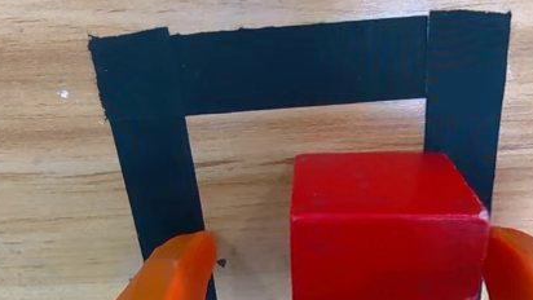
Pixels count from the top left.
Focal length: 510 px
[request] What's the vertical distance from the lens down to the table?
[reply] ~13.1 cm
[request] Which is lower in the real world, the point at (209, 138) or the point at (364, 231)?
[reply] The point at (209, 138)
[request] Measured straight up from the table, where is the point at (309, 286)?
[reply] ~4.2 cm
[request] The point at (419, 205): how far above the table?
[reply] ~3.8 cm
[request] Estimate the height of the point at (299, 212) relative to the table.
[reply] ~4.1 cm
